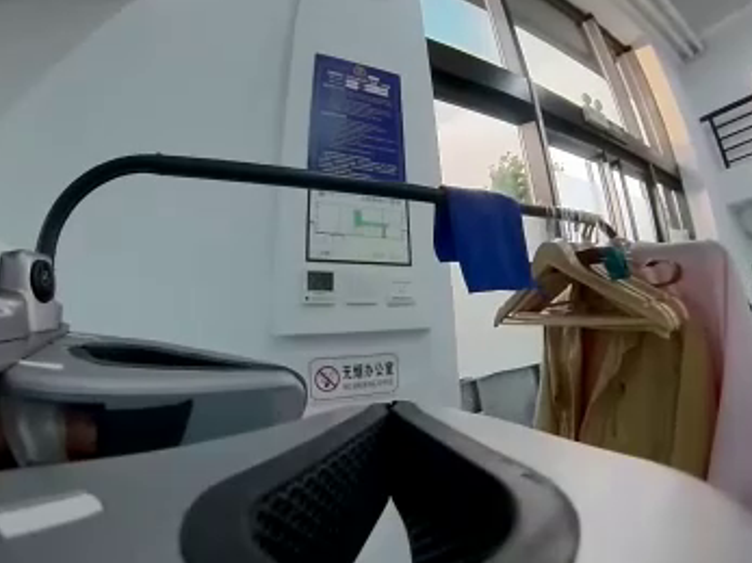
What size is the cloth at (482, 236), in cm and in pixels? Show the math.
Real size ≈ 15.6 cm
Edge pixels: (482, 191), (482, 291)
Apparent size = 291 - 191 = 100 px
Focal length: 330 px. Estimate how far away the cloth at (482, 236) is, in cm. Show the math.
Depth = focal length × real size / apparent size = 330 × 15.6 / 100 = 51.5 cm
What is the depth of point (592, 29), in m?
3.087
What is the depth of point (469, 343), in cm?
135.8
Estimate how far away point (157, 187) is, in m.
0.696
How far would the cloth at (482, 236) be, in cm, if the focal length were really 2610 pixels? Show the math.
Depth = focal length × real size / apparent size = 2610 × 15.6 / 100 = 407.2 cm
